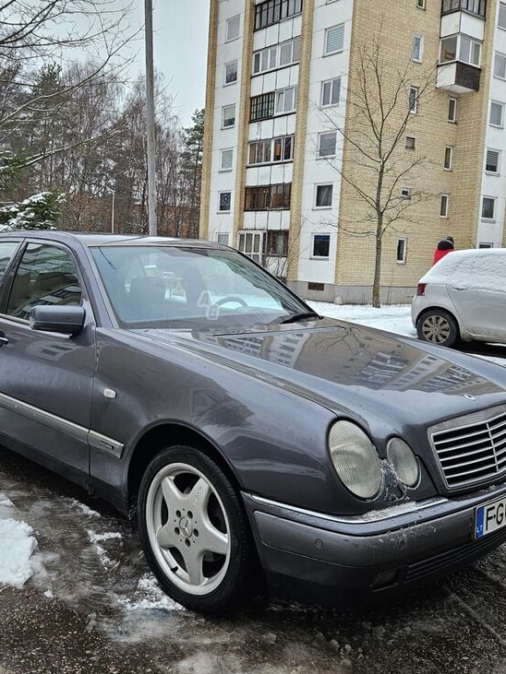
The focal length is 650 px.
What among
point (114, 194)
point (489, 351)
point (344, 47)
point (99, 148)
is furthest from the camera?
point (114, 194)

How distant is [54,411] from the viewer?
3193 millimetres

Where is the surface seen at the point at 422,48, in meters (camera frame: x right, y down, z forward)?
(6.88, -11.79, 26.47)

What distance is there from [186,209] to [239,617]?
2036 inches

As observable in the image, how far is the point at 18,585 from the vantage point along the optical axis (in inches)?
106

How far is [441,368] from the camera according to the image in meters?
3.03

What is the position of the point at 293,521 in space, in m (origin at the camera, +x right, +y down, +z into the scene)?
(0.13, 0.61, 2.22)

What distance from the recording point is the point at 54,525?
326cm

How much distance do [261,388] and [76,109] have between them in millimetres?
11097

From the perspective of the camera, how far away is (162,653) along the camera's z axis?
7.61ft

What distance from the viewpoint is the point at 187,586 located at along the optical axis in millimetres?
2589

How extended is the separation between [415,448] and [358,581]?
19.8 inches

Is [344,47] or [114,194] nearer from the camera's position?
[344,47]

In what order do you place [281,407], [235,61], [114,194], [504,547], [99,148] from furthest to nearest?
[114,194]
[235,61]
[99,148]
[504,547]
[281,407]

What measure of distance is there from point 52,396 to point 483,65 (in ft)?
95.3

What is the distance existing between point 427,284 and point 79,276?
811 centimetres

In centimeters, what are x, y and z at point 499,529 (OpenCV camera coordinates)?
(92, 72, 254)

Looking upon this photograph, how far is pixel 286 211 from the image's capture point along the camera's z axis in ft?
89.8

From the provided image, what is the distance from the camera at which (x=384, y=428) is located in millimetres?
2331

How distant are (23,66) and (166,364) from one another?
1036cm

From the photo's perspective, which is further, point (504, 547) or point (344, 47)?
point (344, 47)

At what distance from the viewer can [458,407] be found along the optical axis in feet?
8.50

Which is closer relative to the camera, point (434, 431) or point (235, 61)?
point (434, 431)
